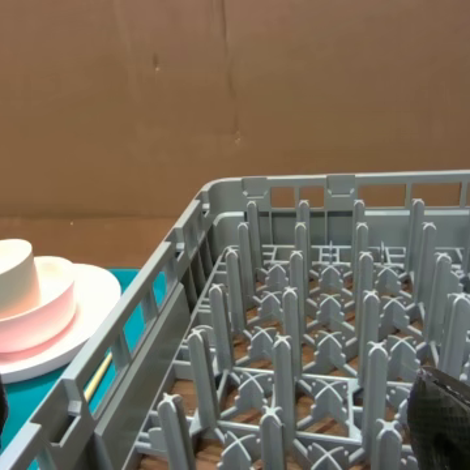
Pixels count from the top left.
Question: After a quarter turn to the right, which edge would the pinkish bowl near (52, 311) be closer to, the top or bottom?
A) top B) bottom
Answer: A)

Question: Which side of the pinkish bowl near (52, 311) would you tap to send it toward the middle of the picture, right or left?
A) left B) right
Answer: A)

